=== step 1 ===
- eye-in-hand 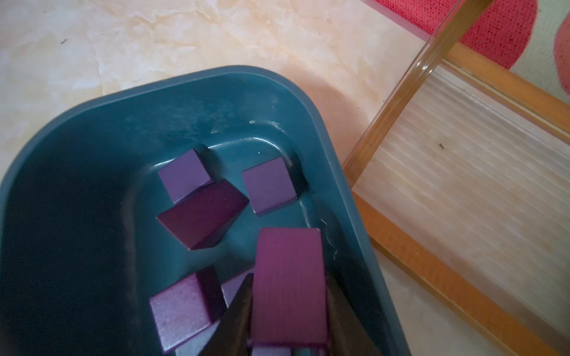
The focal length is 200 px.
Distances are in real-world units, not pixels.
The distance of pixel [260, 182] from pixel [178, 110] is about 0.071 metres.
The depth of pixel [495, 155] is 0.179 metres.
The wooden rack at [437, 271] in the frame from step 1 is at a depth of 0.131 metres.
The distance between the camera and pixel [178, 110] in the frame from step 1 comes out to 0.135 metres.
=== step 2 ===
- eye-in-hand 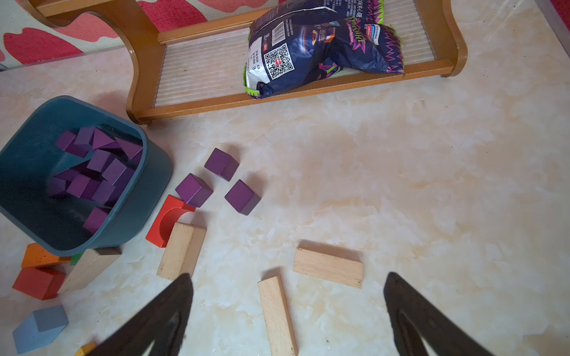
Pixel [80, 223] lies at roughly 0.294 metres from the camera.
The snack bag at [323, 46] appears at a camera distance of 0.246 metres.
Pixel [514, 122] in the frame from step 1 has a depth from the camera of 0.188 metres.
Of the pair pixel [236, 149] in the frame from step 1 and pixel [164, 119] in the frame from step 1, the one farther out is pixel [236, 149] in the frame from step 1.
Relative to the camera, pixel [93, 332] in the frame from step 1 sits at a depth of 0.112 metres.
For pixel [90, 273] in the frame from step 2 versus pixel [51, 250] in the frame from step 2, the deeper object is pixel [90, 273] in the frame from step 2.
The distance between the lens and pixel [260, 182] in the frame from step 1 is 0.137 metres.
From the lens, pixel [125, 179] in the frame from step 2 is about 0.293 metres away.
